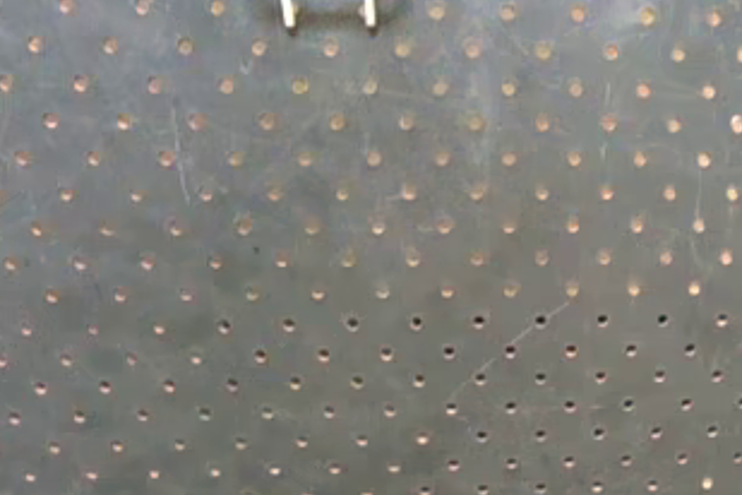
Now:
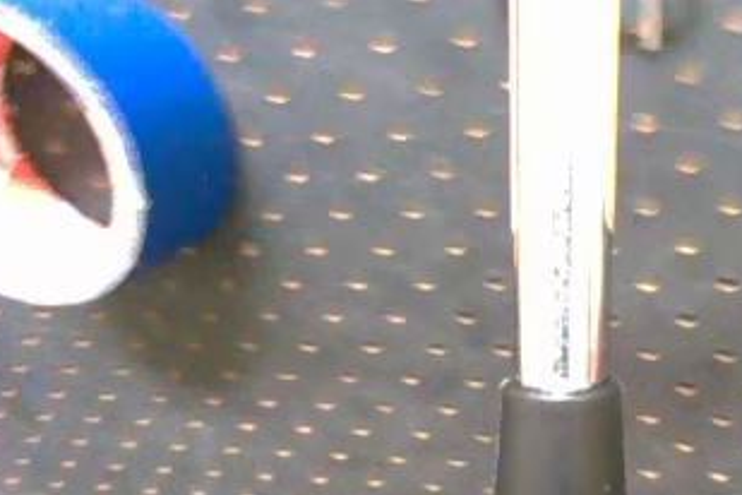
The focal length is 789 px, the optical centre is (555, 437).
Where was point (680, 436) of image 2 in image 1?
[412, 372]
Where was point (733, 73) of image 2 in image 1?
[431, 45]
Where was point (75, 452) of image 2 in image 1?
out of view
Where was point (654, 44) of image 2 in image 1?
[368, 18]
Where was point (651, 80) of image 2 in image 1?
[368, 48]
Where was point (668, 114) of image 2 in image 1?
[383, 76]
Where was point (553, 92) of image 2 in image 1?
moved
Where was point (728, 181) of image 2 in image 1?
[435, 134]
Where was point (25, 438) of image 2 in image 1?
out of view
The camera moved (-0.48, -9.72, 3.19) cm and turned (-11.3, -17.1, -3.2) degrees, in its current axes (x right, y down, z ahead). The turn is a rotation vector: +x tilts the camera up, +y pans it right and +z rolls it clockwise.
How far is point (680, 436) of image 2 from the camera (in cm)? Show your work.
In image 1: (412, 372)
Lens distortion: small
Without the rotation = (412, 372) rotated by (11.3, 17.1, 3.2) degrees = (658, 209)
Parallax in y = 209 - 436 = -227 px
Pixels from centre = 209 - 437 = -228 px
Depth = (focal length * move down - pixels from centre * move ahead) / parallax = (789 * (-9.72) - (-228) * 3.19) / (-227) = (-7669.08 - (-727.32)) / (-227) = -6941.76 / (-227) = 30.6 cm
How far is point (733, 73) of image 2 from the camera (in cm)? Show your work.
In image 1: (431, 45)
Lens distortion: small
Without the rotation = (431, 45) rotated by (11.3, 17.1, 3.2) degrees = (698, -175)
Parallax in y = -175 - 73 = -248 px
Pixels from centre = -175 - 437 = -612 px
Depth = (focal length * move down - pixels from centre * move ahead) / parallax = (789 * (-9.72) - (-612) * 3.19) / (-248) = (-7669.08 - (-1952.28)) / (-248) = -5716.8 / (-248) = 23.1 cm
